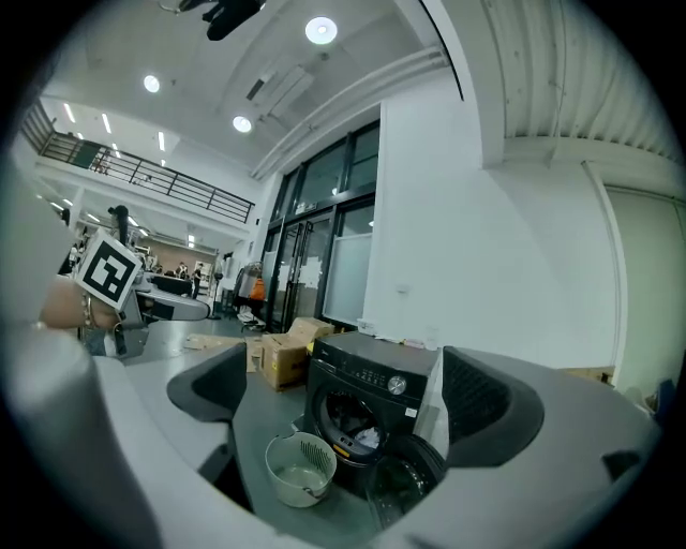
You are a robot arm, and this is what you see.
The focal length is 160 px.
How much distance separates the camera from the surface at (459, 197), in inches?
46.7 inches
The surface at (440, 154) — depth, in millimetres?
1336 millimetres
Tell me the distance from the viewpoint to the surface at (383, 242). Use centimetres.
161.1 centimetres
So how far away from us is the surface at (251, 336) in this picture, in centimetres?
271.1 centimetres
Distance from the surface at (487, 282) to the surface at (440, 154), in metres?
1.366 metres
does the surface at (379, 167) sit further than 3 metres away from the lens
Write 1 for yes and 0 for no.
0
